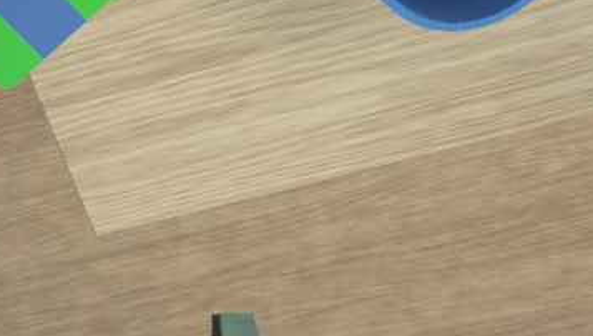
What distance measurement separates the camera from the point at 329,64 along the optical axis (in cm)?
34.8

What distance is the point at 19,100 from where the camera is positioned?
1.26 m

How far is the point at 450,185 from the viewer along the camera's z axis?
1.56 metres

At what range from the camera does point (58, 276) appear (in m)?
1.50

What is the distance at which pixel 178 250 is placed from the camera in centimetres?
151.8

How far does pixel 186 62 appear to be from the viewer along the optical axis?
33.2 centimetres

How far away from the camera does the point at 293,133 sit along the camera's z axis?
0.36m
